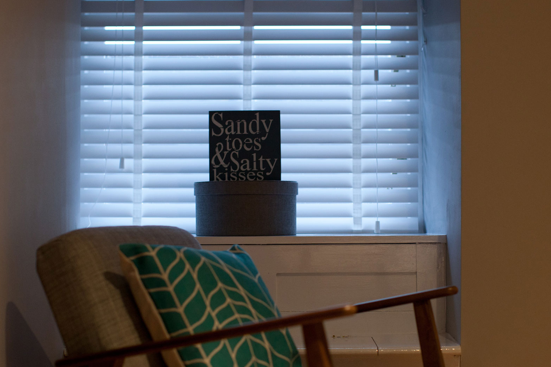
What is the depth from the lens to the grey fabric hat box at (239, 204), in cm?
238.5
